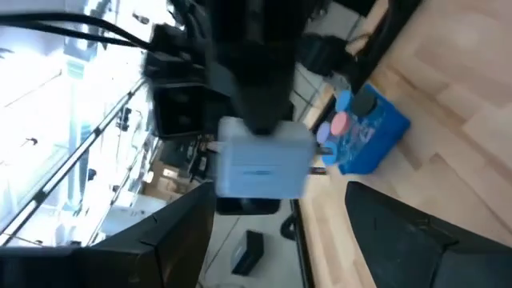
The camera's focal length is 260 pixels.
(1) What do the fingertips have to move, sideways, up/down and forward/back, to reach the white charger block? Answer in a sentence.
Solution: It's 0.7 cm left, 0.6 cm up and 1.5 cm forward.
